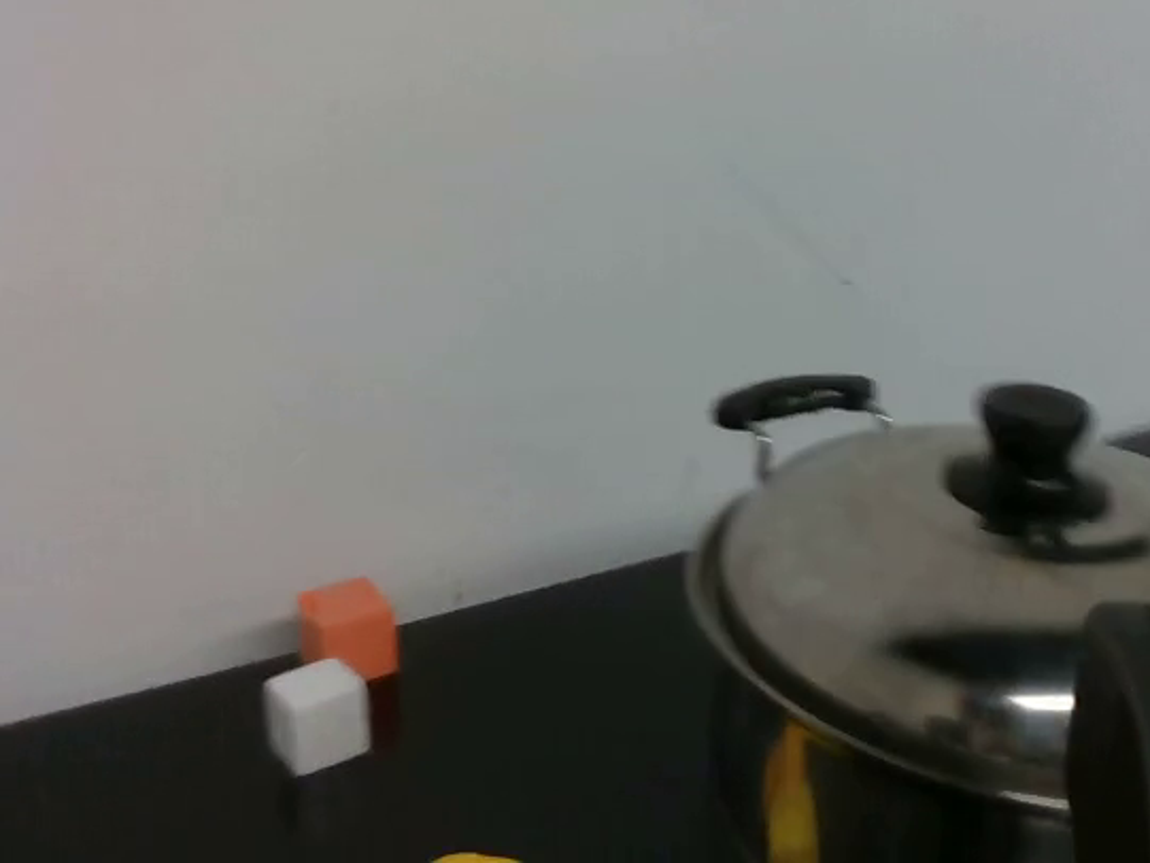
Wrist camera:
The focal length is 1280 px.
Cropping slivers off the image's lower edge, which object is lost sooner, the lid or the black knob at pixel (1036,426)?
the lid
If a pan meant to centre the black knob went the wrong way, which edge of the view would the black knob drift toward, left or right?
right
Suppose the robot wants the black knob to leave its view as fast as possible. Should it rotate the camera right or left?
left
